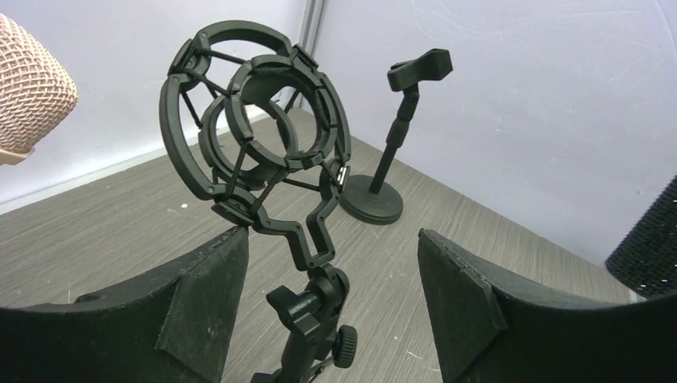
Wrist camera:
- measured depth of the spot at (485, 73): 22.9 in
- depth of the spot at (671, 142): 19.6 in
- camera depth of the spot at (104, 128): 17.8 in
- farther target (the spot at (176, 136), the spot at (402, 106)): The spot at (402, 106)
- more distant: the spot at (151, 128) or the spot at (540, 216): The spot at (540, 216)
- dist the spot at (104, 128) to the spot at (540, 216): 27.9 in
